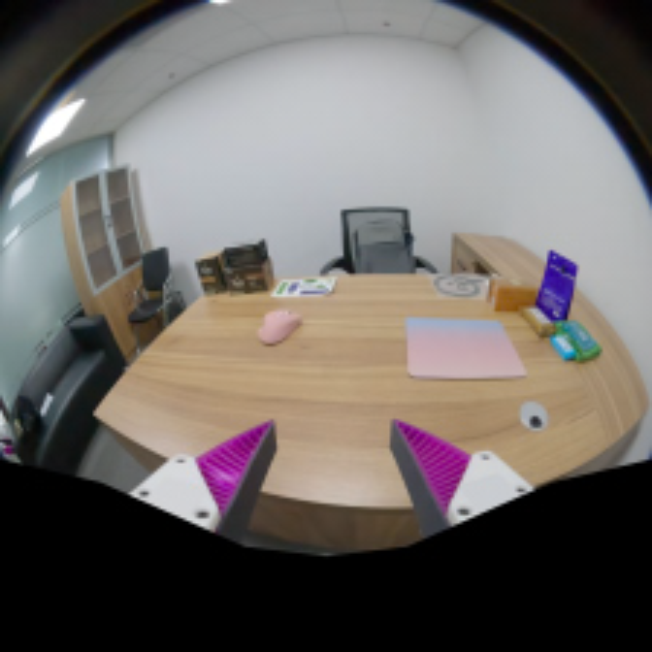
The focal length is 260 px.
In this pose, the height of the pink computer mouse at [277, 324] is 0.033 metres.
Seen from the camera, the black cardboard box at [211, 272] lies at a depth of 0.861 metres.
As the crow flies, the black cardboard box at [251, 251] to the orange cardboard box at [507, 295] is 0.794 metres.
